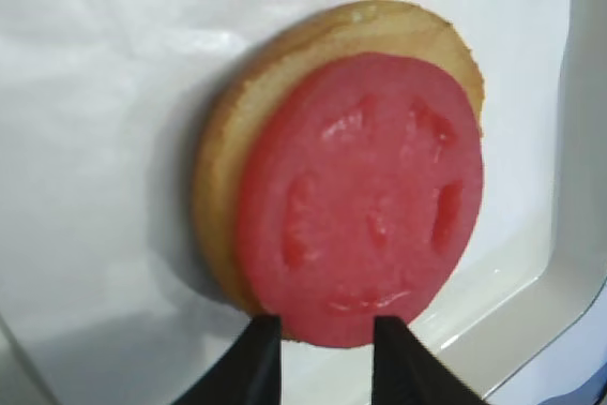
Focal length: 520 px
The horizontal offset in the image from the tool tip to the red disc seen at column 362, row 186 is 0.3 inches right.
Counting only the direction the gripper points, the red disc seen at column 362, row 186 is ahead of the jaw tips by 1.1 inches.
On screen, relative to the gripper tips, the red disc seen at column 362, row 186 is higher.
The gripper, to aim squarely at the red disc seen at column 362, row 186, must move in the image up.
